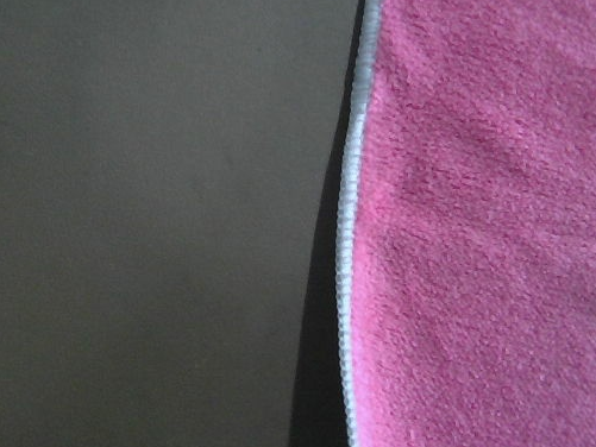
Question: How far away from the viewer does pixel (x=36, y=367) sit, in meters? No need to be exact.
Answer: I'd say 0.17 meters.

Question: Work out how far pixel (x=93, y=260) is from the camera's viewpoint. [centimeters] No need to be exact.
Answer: Roughly 18 centimeters from the viewpoint.

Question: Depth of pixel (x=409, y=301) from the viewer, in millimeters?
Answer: Approximately 183 millimeters.

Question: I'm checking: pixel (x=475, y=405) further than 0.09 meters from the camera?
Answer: yes

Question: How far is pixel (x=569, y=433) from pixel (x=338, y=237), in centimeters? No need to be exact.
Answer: It's about 10 centimeters.

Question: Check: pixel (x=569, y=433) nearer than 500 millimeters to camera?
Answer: yes

